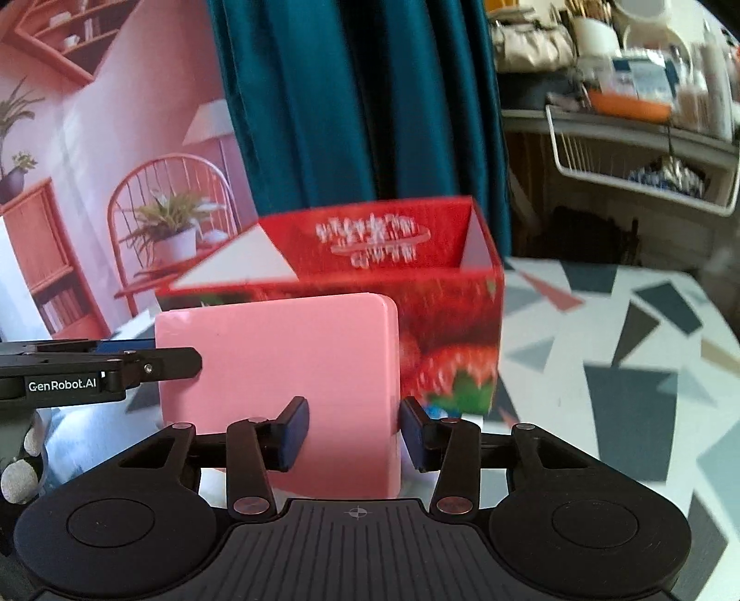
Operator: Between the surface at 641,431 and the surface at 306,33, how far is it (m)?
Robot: 0.642
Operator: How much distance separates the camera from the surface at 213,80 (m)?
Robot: 0.791
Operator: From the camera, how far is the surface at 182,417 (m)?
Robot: 0.170
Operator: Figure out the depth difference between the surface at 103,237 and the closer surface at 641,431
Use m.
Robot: 0.590
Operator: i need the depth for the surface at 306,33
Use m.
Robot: 0.388
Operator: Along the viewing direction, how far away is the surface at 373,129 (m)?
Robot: 0.513
